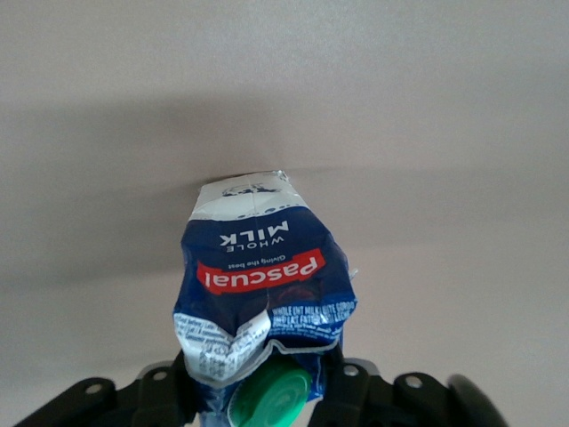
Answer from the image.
| Euclidean distance the milk at pixel (262, 285) to the spot at (30, 203) | 25.6 centimetres |
| the milk at pixel (262, 285)/the spot at (77, 13) closer to camera | the milk at pixel (262, 285) |
| more distant of the spot at (316, 230) / the spot at (30, 203) | the spot at (30, 203) |
| the spot at (288, 245) or the spot at (76, 334) nearer camera | the spot at (288, 245) |
